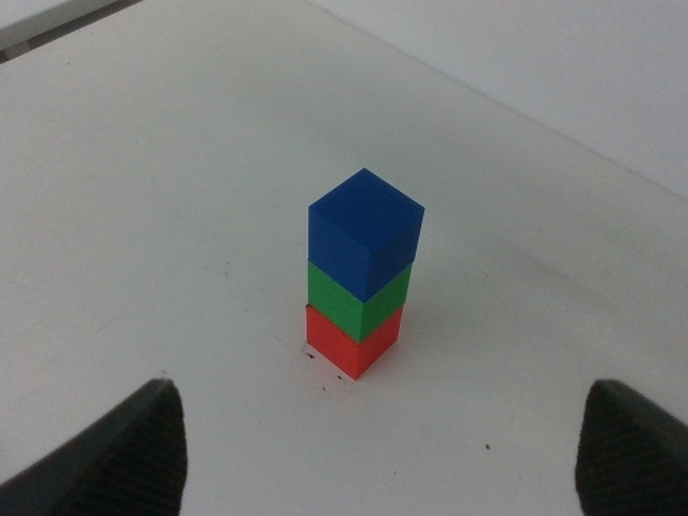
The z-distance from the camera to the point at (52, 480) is 8.0 centimeters.
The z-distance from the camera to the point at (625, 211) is 62.8 centimeters.
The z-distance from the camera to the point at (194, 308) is 51.7 centimeters.
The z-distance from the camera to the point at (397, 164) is 65.0 centimeters.
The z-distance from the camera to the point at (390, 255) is 38.7 centimeters.
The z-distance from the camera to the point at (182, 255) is 55.1 centimeters.
